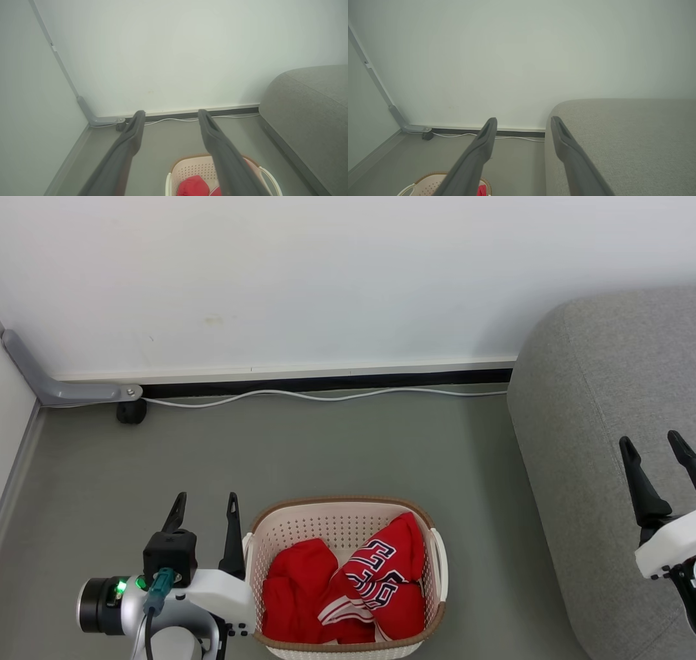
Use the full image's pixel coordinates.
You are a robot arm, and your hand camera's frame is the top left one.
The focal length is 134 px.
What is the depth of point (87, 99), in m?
0.76
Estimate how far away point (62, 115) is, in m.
0.60
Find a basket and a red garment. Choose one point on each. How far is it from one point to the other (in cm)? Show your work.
Basket: at (190, 169), depth ≈ 49.4 cm
Red garment: at (192, 186), depth ≈ 46.4 cm
Difference in the image plane ≈ 4.9 cm
Depth difference = 49.4 - 46.4 = 3.0 cm
Distance = √(difference in the image plane² + depth difference²) = √(4.9² + 3.0²) = 5.7 cm
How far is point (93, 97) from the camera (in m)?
0.76
